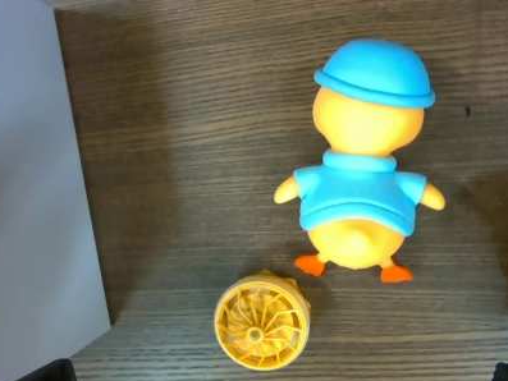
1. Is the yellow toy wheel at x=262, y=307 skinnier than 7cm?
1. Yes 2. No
1
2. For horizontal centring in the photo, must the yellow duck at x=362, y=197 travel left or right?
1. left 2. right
1
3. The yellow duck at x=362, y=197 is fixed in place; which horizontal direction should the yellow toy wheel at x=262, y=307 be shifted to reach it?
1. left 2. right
2
